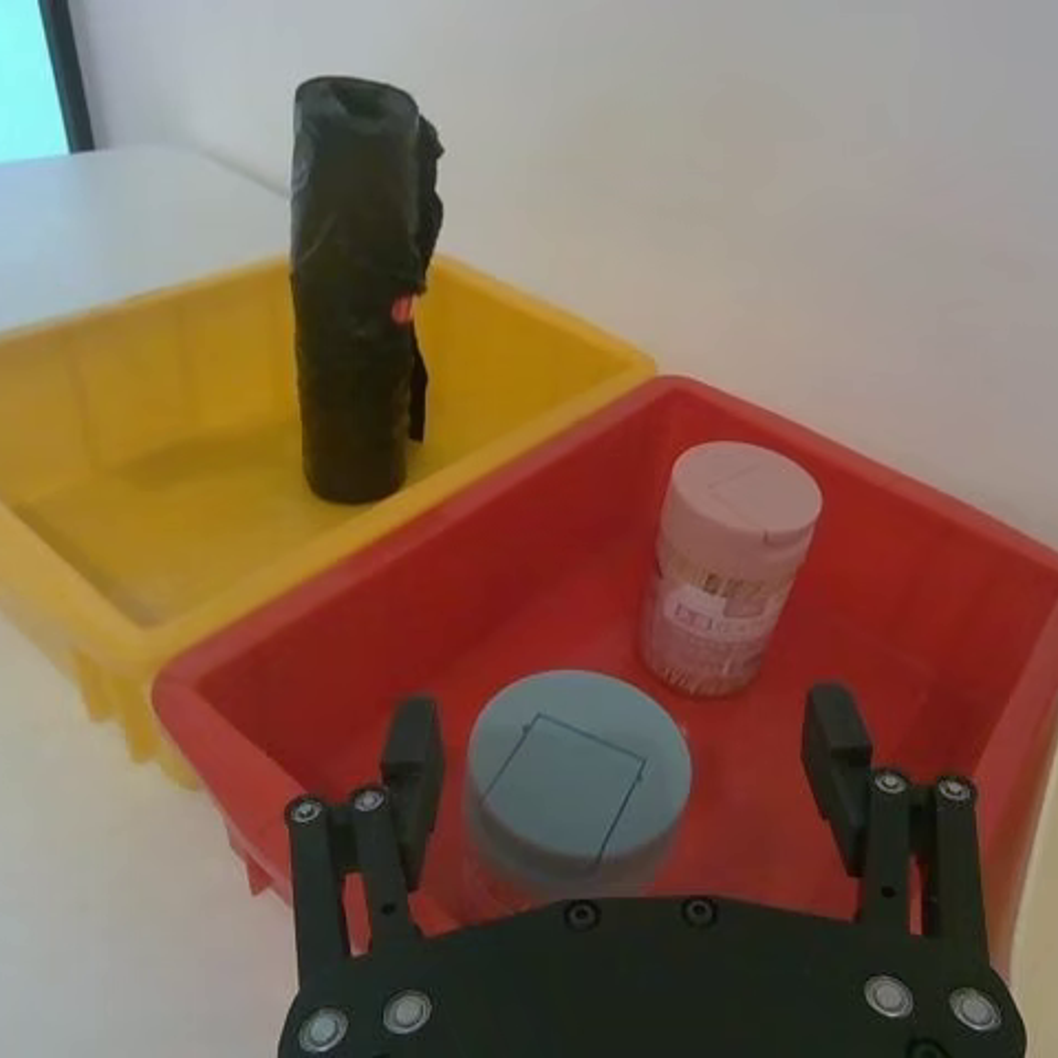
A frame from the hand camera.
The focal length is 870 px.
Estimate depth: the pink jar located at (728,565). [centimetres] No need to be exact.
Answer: 27 centimetres
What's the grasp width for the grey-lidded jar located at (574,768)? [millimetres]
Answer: 48 millimetres
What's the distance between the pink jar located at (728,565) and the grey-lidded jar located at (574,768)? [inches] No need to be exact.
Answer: 4 inches
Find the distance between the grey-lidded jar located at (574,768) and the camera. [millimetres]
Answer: 186 millimetres
